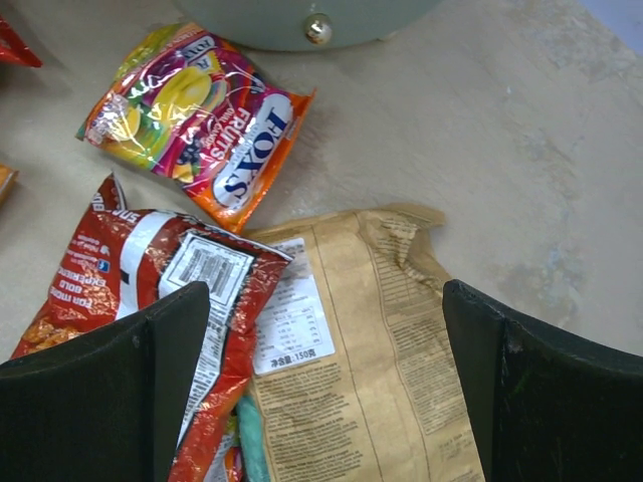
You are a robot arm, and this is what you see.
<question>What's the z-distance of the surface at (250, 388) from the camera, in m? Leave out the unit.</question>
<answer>0.280</answer>
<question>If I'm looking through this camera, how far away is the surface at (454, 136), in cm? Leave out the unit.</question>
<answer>37.8</answer>
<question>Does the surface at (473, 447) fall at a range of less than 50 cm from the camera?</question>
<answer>yes</answer>
